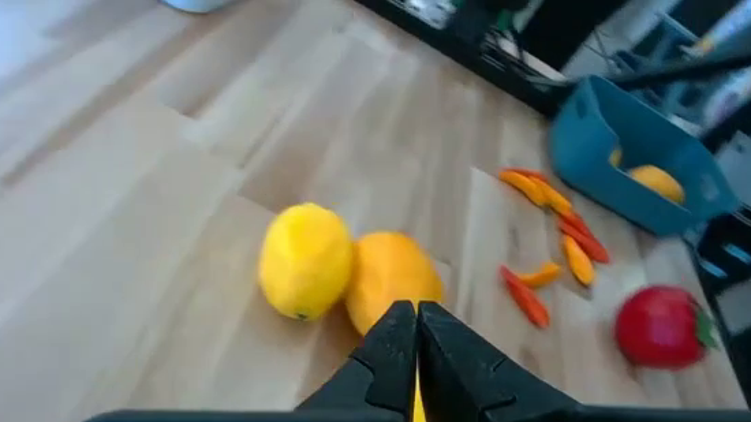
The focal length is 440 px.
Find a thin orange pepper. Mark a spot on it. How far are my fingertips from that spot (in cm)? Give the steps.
Where the fingertips would meet: at (419, 324), depth ≈ 11.0 cm
Thin orange pepper: at (526, 298), depth ≈ 34.3 cm
Ahead = object depth - fingertip depth = 34.3 - 11.0 = 23.3 cm
Right of the fingertips ≈ 10.5 cm
Down from the fingertips ≈ 2.1 cm
Straight-line distance = √(ahead² + right² + down²) = √(23.3² + 10.5² + 2.1²) = 25.6 cm
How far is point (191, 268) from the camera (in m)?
0.245
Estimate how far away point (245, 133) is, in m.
0.324
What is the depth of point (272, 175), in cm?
31.2
